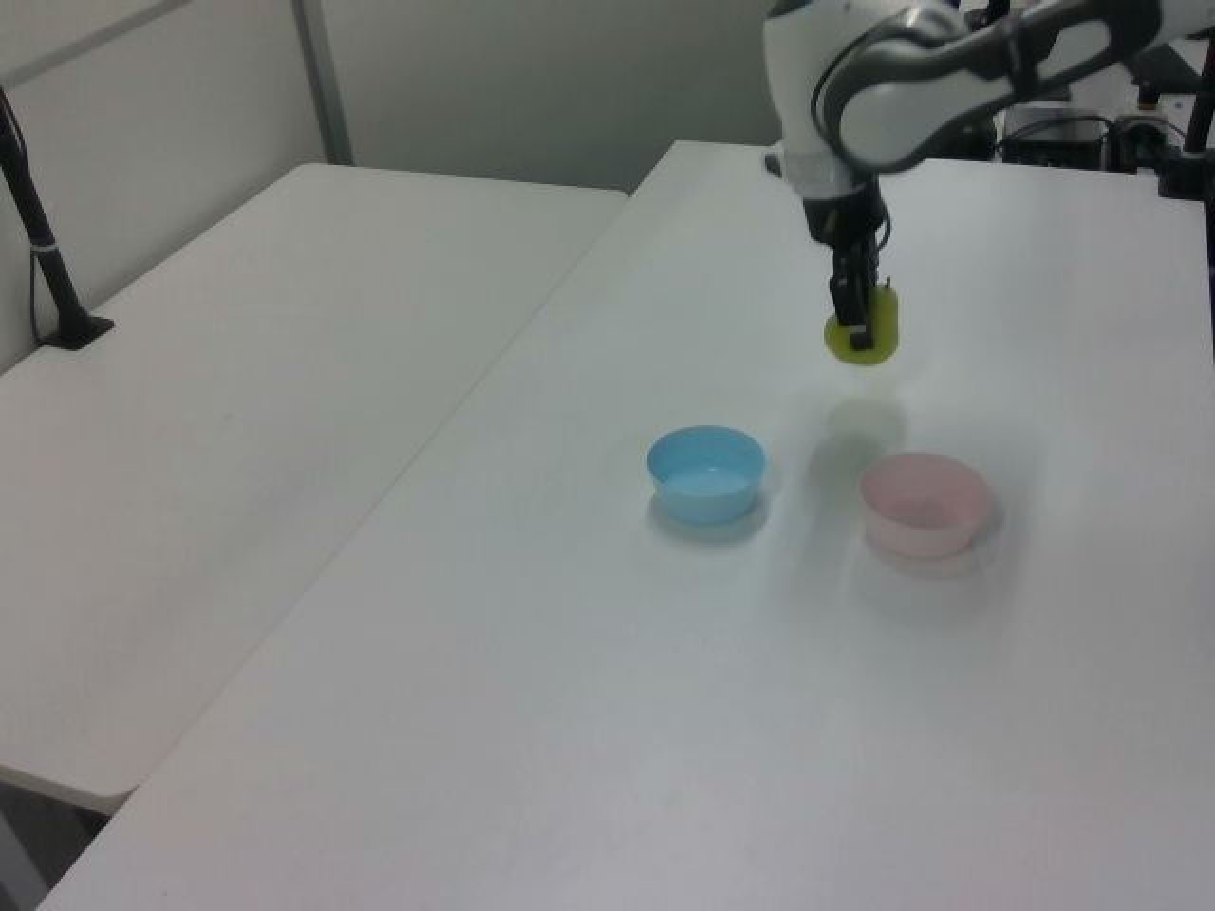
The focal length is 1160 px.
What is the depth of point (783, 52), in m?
1.020
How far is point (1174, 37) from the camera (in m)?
0.867
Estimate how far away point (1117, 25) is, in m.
0.846
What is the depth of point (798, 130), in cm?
106.5
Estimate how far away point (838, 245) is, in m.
1.127
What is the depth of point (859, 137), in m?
0.945
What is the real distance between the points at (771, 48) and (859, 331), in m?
0.300
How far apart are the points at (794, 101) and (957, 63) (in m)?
0.181
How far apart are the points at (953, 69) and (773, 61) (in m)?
0.190
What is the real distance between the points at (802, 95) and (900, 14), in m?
0.105
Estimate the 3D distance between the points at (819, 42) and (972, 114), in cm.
16.6
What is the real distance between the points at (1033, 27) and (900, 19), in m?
0.147
